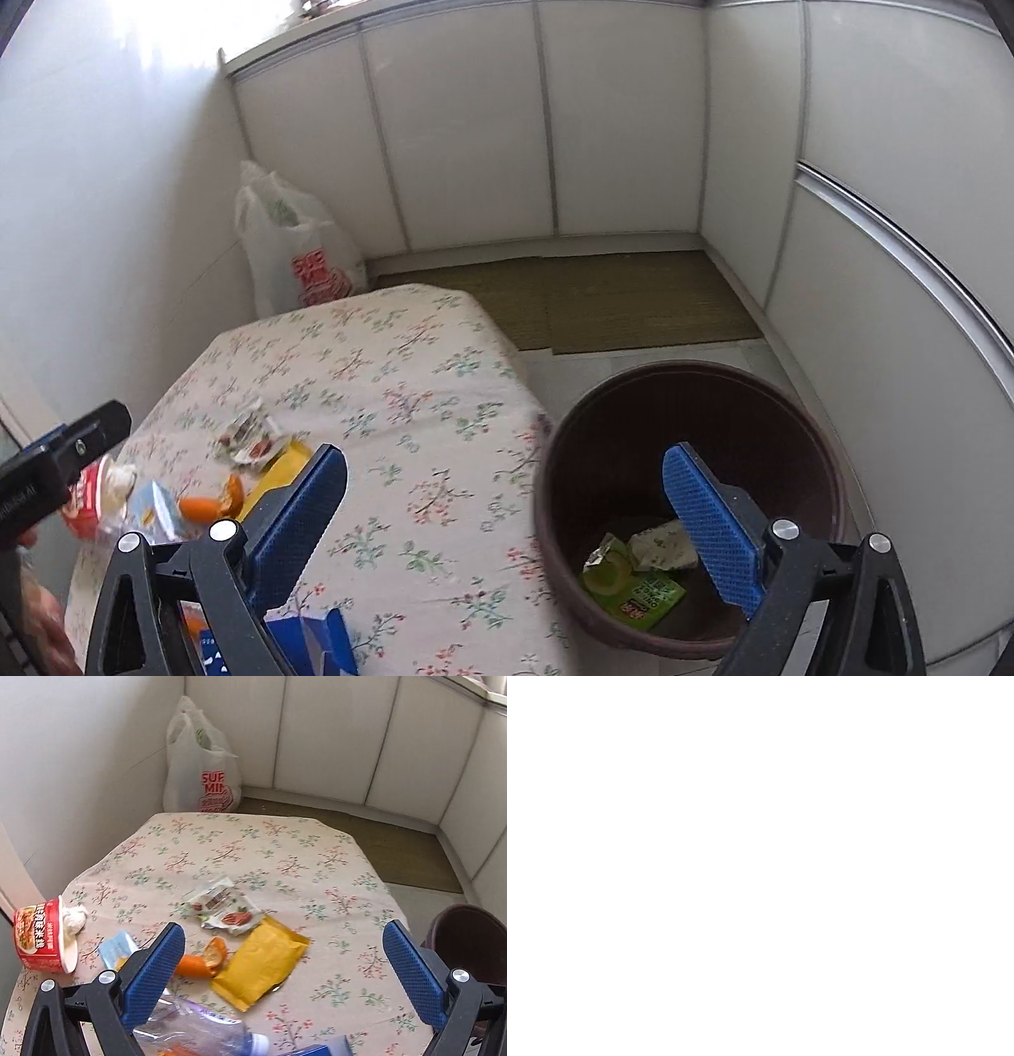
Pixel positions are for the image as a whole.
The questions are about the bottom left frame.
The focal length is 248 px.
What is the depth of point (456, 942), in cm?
40.6
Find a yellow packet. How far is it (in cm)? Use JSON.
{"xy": [260, 964], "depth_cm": 28.2}
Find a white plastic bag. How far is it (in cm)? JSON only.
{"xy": [196, 767], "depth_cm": 76.3}
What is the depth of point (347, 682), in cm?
69.2
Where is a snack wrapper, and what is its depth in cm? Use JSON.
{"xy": [225, 906], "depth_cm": 34.6}
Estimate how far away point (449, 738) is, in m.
0.748
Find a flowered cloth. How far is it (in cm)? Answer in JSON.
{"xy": [248, 848], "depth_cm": 46.0}
